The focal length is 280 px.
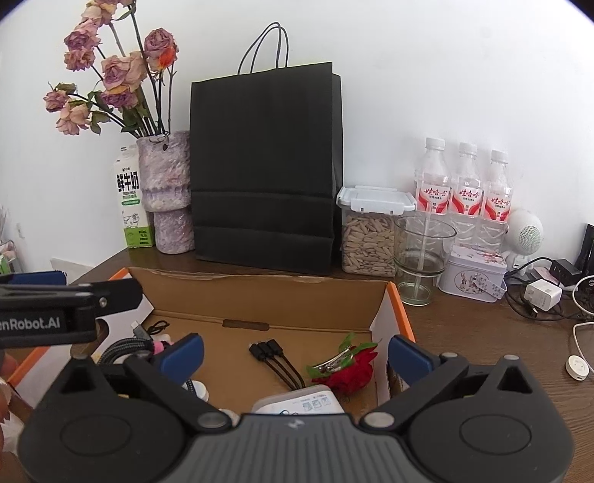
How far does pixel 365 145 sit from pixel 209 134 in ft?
0.877

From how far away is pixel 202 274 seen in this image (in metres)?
0.315

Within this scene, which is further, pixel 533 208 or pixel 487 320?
pixel 533 208

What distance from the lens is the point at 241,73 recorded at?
0.476m

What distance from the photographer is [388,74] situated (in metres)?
0.419

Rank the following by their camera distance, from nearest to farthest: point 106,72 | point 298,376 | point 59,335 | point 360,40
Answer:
point 59,335
point 298,376
point 106,72
point 360,40

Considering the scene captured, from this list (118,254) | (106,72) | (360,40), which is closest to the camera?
(106,72)

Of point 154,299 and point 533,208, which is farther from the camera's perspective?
point 533,208

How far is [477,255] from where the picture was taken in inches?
14.74

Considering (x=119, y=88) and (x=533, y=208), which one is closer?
(x=119, y=88)

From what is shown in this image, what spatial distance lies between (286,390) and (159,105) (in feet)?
1.552

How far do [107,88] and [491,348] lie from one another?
66.3cm

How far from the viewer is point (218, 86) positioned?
0.409 metres

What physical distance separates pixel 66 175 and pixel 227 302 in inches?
34.03

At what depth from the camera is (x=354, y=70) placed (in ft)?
1.416

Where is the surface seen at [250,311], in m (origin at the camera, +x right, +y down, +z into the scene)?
(-0.055, 0.082, 0.324)

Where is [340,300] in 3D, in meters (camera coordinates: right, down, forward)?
(0.047, 0.063, 0.302)

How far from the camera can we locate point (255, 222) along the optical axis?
0.461 m

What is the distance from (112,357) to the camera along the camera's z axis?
0.178 m

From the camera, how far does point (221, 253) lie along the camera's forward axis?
0.498 meters

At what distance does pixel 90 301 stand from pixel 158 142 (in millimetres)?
428

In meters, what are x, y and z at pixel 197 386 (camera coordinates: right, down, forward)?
(-0.094, 0.133, 0.228)

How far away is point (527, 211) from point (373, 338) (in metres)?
0.394
